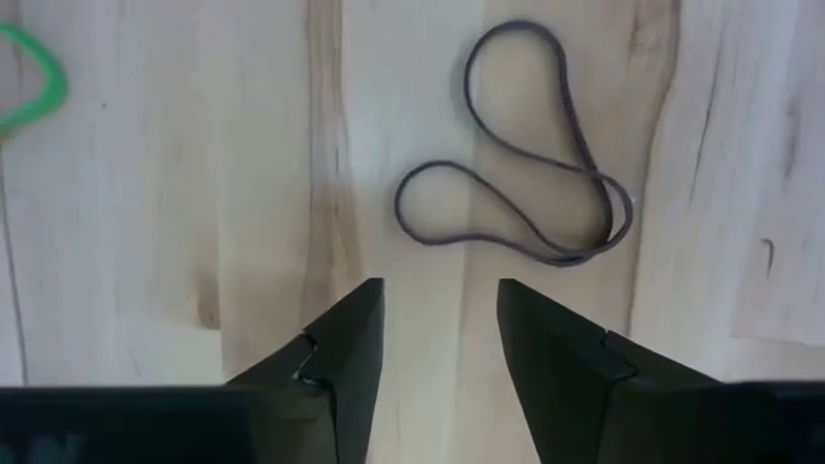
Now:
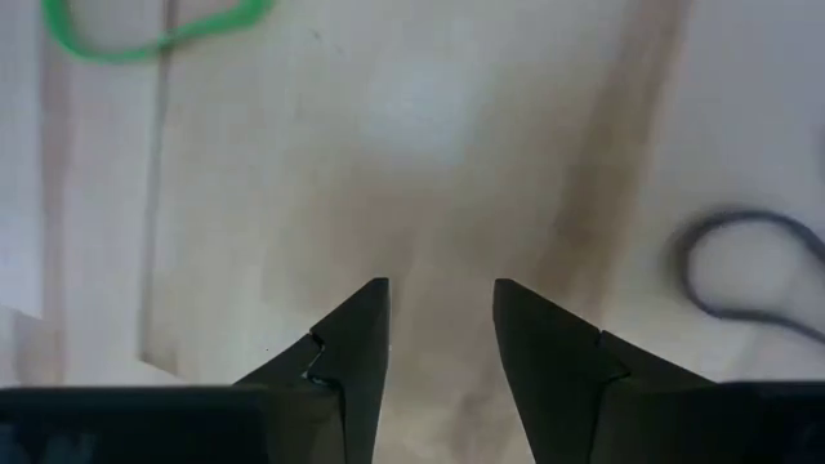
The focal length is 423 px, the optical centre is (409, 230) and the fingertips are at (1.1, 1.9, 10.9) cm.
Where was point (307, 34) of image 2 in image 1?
[97, 105]
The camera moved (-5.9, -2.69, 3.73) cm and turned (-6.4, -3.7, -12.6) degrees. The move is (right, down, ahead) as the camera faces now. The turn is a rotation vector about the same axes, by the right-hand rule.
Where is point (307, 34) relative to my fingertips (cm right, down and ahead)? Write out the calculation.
Same point in image 1: (97, 105)
Lens distortion: small
Without the rotation = (97, 105) rotated by (6.4, 3.7, 12.6) degrees = (163, -5)
Shift in x = 163 - 307 = -144 px
Pixels from centre = 163 - 409 = -246 px
Depth = (focal length × move right - pixels from centre × move ahead) / shift = (423 × (-5.9) - (-246) × 3.73) / (-144) = (-2495.7 - (-917.58)) / (-144) = -1578.12 / (-144) = 11.0 cm
Right of the camera = (x - centre x) × depth / focal length = (307 - 409) × 11.0 / 423 = -2.7 cm
Down from the camera = (y - centre y) × depth / focal length = (34 - 230) × 11.0 / 423 = -5.1 cm
Offset = (right, down, depth) - fingertips = (-2.7, -5.1, 11.0) - (1.1, 1.9, 10.9) = (-3.8, -7.0, 0.1) cm
Between the fingers? no
